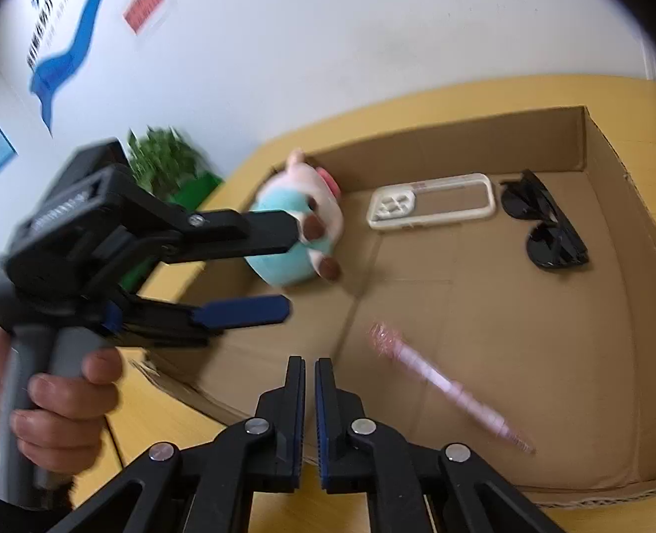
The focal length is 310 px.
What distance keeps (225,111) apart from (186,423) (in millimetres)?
1015

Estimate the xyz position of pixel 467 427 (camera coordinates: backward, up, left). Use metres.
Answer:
(-0.167, -0.104, -0.094)

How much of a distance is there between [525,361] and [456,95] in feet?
2.089

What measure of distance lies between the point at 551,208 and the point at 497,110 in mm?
357

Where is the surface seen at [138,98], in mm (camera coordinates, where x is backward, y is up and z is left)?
(-982, 739, 792)

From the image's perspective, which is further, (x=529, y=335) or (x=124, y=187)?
(x=529, y=335)

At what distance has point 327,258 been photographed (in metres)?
0.282

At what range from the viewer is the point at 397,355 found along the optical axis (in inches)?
9.09

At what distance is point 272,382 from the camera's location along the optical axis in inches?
10.53

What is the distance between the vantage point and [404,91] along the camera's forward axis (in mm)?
718

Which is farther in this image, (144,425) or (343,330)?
(144,425)

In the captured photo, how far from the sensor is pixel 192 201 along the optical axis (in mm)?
1180

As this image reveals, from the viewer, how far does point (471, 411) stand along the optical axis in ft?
0.568

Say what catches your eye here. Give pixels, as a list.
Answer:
- plush pig (301, 223)

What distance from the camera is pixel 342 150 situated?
0.382 m

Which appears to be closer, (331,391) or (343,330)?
(331,391)

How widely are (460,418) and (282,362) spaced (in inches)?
6.77

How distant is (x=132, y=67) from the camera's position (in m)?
0.853
